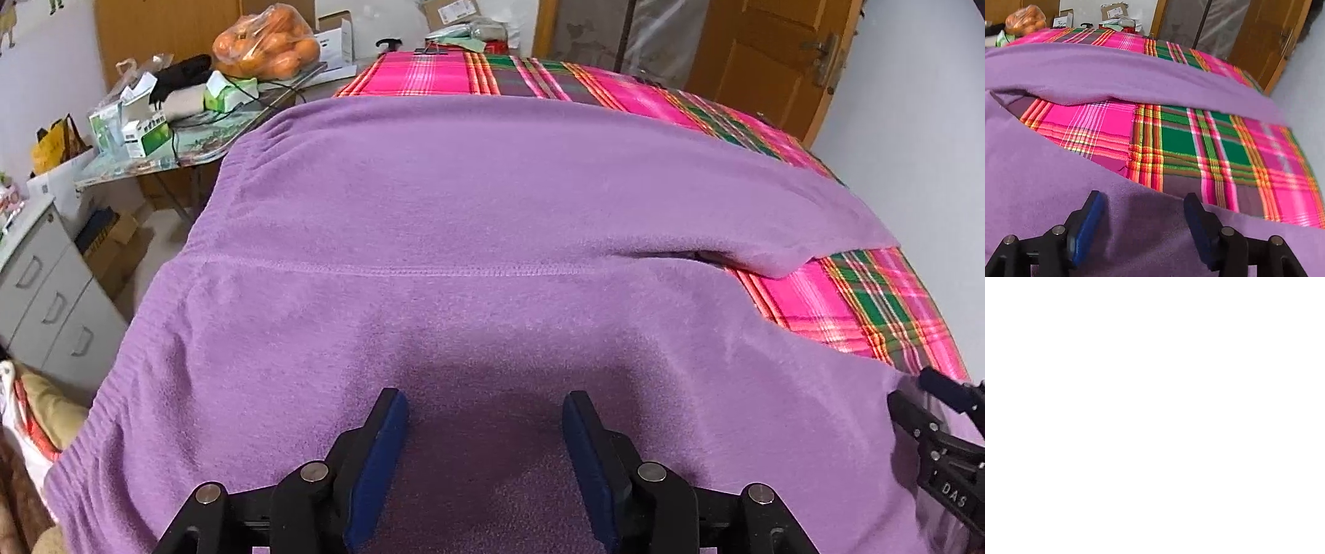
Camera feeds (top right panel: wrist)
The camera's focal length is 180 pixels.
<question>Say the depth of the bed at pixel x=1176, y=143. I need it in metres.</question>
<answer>It's roughly 0.19 m from the lens.</answer>
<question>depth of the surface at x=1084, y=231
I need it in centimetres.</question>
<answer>Estimated at 7 cm.</answer>
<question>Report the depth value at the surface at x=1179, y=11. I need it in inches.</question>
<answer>Its depth is about 57 in.</answer>
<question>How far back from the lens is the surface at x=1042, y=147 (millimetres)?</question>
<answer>It's 131 mm away.</answer>
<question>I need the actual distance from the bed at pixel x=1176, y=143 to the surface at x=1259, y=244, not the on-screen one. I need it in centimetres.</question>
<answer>Close to 13 cm.</answer>
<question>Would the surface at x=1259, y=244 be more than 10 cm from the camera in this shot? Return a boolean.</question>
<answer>False</answer>
